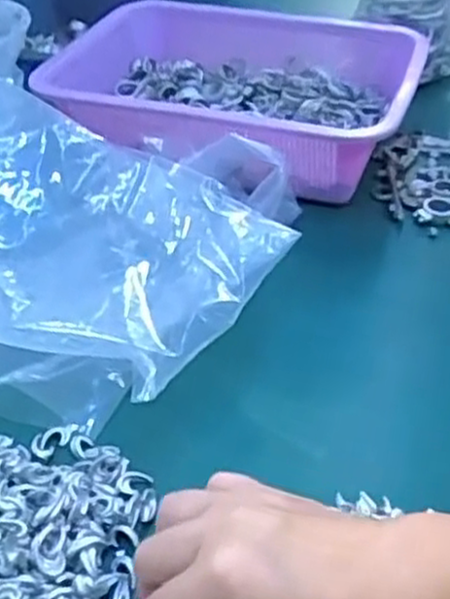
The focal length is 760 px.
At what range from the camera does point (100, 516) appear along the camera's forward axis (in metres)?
0.38

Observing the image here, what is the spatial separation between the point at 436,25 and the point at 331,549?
1.920 ft

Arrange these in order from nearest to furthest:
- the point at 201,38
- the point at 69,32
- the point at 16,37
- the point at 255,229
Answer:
the point at 255,229 → the point at 16,37 → the point at 201,38 → the point at 69,32

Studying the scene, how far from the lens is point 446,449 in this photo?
1.421 ft

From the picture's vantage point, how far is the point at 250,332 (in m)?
0.48

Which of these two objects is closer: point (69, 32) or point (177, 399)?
point (177, 399)

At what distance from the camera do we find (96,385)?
1.457 feet

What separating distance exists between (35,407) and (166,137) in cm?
25.9

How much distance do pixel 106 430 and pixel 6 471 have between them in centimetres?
6.1

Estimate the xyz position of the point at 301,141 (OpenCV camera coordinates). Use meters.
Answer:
(0.056, -0.115, 0.554)

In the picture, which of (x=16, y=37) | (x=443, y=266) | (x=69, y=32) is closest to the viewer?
(x=443, y=266)

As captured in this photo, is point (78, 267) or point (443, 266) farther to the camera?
point (443, 266)

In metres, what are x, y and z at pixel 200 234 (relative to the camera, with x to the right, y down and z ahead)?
(-0.016, -0.042, 0.490)

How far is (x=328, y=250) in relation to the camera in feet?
1.84

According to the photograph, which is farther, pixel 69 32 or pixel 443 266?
pixel 69 32

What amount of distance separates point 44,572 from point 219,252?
0.22 meters

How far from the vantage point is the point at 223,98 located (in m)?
0.71

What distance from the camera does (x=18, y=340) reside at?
448 mm

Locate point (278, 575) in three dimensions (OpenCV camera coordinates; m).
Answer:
(0.020, 0.104, 0.281)

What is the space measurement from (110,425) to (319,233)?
0.23 meters

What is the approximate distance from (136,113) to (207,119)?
2.43 inches

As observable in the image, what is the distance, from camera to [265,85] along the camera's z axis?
70.6cm

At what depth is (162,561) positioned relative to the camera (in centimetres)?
31.1
